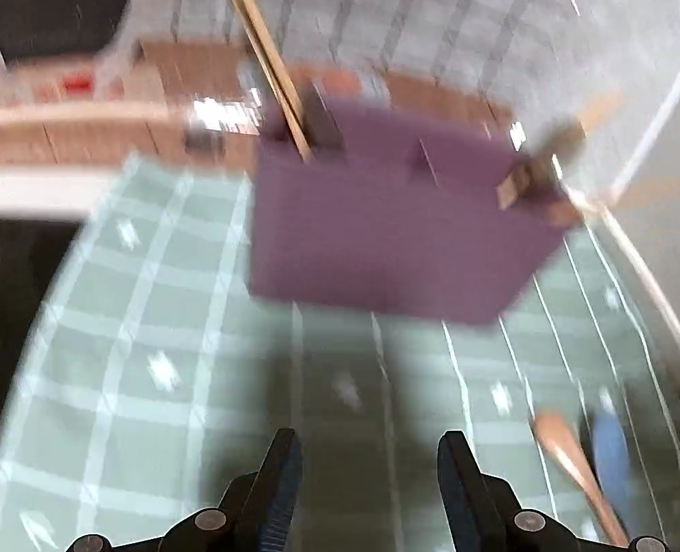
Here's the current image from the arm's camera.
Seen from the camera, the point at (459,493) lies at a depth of 83 millimetres.
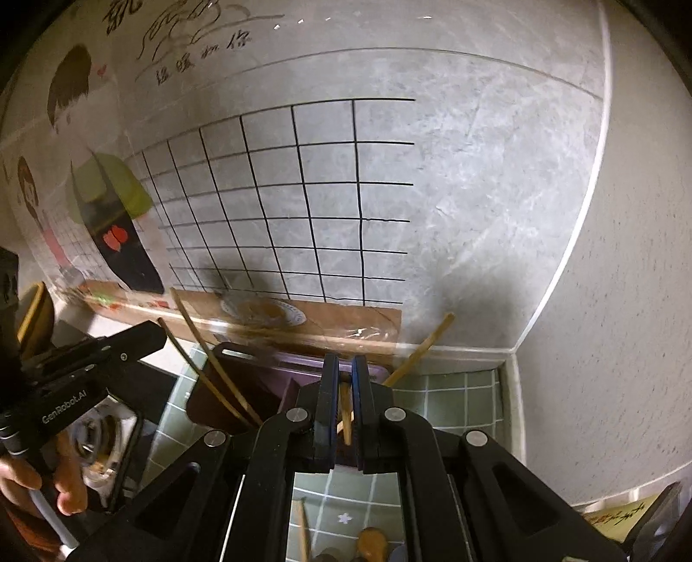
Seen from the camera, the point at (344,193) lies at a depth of 186 millimetres.
